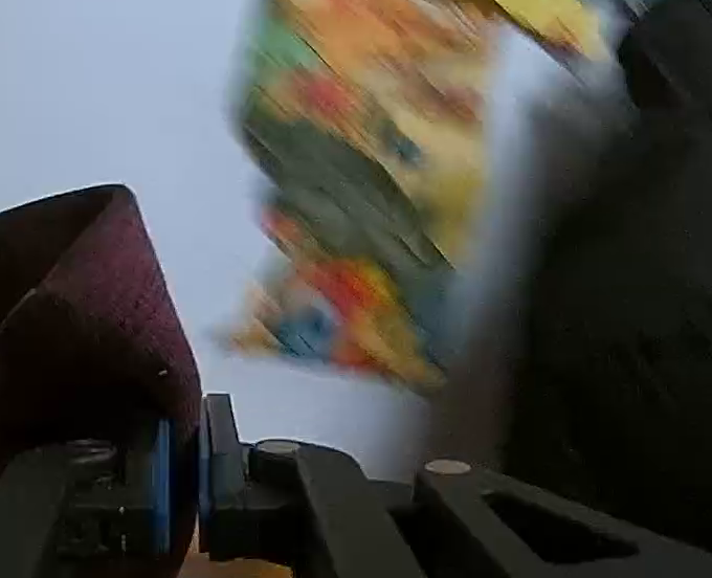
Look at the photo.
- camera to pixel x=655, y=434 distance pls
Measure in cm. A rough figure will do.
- 43 cm from the camera.
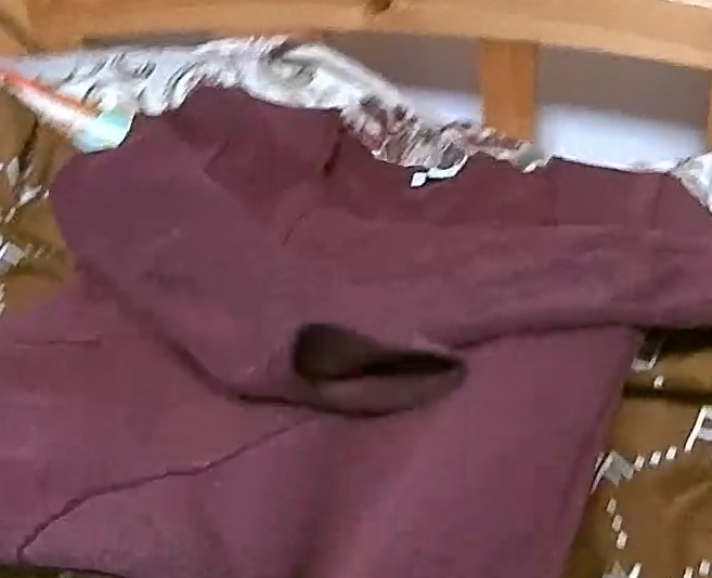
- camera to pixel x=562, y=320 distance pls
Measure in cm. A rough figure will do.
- 36 cm from the camera.
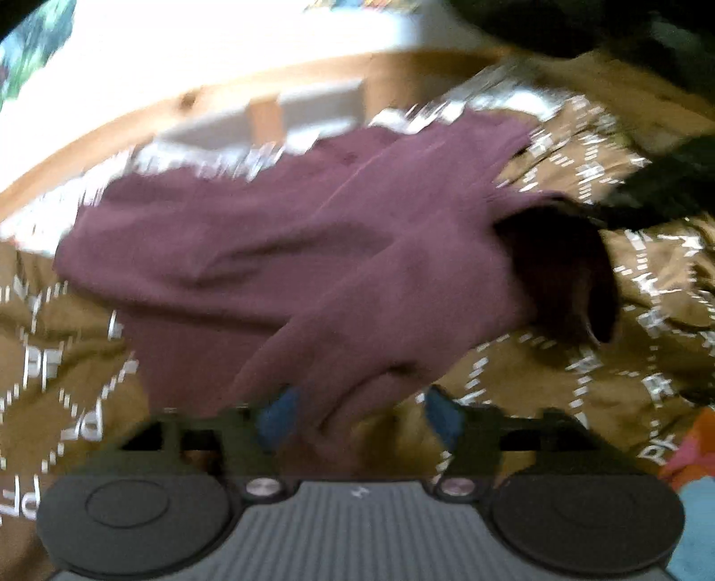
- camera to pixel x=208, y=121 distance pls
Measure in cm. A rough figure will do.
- 39 cm from the camera.
